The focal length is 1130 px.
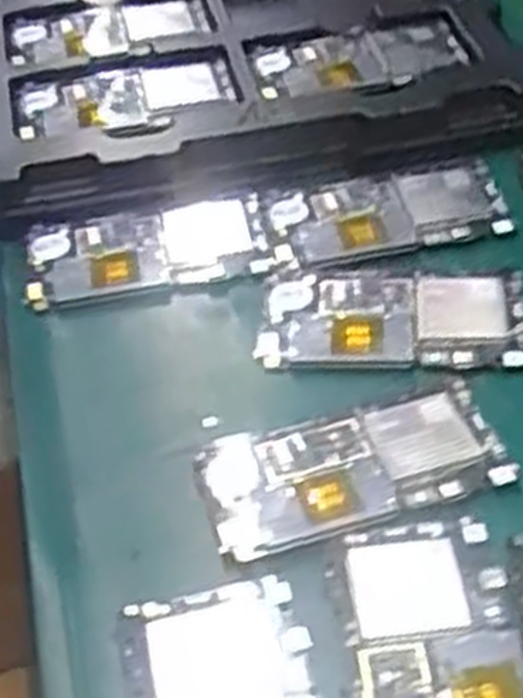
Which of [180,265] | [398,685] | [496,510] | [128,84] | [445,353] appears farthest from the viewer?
[128,84]

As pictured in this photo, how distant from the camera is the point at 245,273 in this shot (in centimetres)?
57.5

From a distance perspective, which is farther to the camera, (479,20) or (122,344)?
(479,20)

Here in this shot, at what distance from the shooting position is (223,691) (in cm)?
40.7

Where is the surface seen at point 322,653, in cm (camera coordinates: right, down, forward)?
(2.2, 11.2, 41.5)

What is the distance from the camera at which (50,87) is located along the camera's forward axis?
68.3cm

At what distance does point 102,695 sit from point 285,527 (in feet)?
0.316

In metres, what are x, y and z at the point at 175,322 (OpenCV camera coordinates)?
(-0.043, -0.013, 0.561)

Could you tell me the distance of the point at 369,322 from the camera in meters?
0.537

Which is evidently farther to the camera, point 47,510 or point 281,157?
point 281,157

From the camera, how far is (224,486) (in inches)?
18.69

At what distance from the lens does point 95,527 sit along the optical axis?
47.3 cm

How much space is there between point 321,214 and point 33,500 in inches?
8.71

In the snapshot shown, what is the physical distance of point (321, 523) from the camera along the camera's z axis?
454 mm

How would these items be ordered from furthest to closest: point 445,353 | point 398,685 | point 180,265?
point 180,265 → point 445,353 → point 398,685

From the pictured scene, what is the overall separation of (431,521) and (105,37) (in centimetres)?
41.3

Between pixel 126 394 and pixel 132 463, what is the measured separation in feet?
0.139

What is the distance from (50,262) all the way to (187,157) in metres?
0.098

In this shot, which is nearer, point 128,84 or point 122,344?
point 122,344

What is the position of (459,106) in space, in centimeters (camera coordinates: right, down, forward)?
(11.2, -13.7, 63.5)

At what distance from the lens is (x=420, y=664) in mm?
408

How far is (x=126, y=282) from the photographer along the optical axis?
0.580 meters

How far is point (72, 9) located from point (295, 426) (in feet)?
1.276
